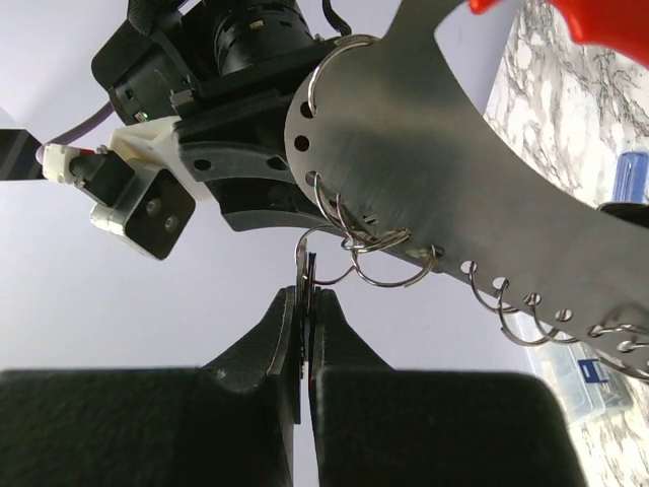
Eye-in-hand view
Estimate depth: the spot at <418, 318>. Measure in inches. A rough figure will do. 29 inches
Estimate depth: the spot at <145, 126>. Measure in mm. 193 millimeters
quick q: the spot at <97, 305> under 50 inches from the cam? Yes
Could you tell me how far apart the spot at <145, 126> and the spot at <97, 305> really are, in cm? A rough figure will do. 71 centimeters
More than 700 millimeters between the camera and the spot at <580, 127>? No
